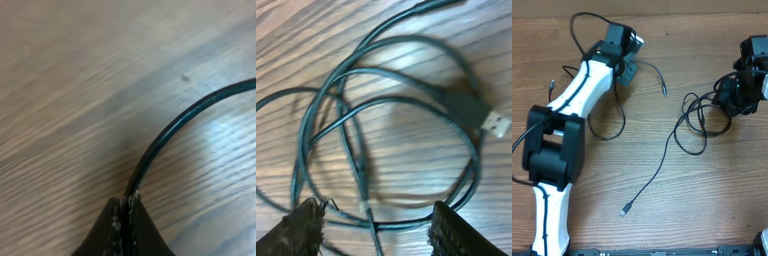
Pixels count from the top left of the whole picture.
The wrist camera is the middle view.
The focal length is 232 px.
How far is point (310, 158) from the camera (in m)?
0.199
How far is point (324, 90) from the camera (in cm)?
16.8
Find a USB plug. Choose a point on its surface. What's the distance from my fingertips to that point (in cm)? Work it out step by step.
Where the fingertips would meet: at (379, 211), depth: about 9.5 cm
USB plug: at (498, 124), depth: about 13.9 cm
Forward = object depth - fingertip depth = 13.9 - 9.5 = 4.4 cm
Right of the fingertips: about 7.2 cm
Down from the fingertips: about -3.6 cm
Distance = sqrt(forward^2 + right^2 + down^2) = sqrt(4.4^2 + 7.2^2 + (-3.6)^2) = 9.2 cm
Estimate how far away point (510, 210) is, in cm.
16.4
